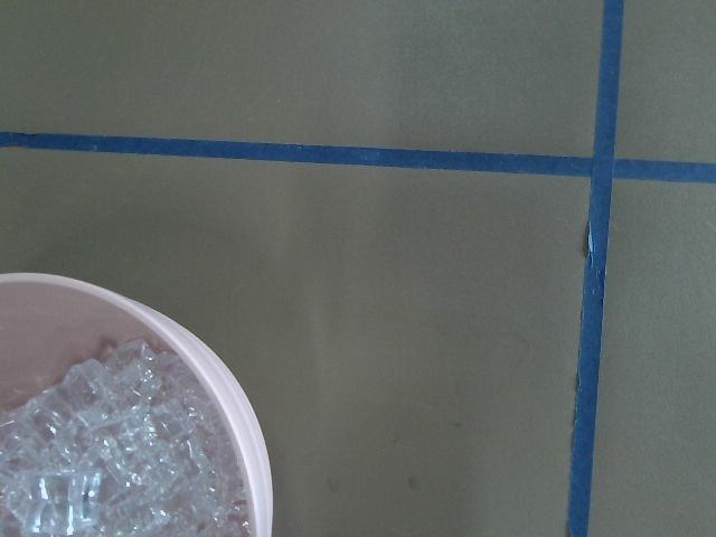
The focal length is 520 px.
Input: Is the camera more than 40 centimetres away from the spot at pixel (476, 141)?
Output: No
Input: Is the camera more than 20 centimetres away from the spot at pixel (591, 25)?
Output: Yes
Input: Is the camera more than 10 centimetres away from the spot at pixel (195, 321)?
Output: Yes
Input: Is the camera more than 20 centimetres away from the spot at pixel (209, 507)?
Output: Yes
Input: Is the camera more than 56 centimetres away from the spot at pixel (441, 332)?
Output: No
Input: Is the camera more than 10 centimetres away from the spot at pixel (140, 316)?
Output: Yes
